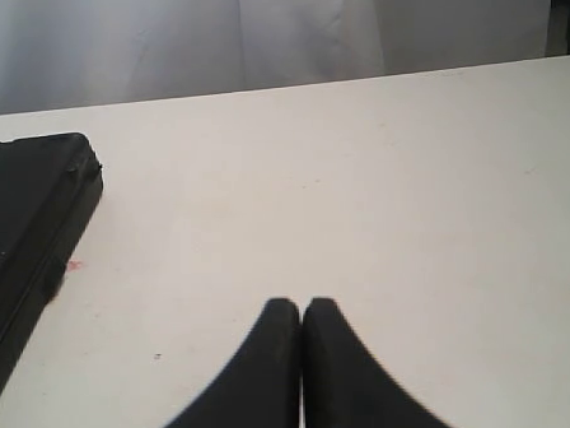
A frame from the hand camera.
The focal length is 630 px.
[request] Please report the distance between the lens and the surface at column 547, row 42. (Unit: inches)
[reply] 35.1
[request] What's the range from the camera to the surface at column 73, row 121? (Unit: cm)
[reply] 67.6
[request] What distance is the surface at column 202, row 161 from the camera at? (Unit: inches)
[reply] 22.3
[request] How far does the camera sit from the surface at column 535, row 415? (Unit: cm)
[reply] 30.8
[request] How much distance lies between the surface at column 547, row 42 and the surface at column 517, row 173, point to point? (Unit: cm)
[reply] 49.8
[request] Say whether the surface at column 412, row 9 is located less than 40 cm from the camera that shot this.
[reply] No
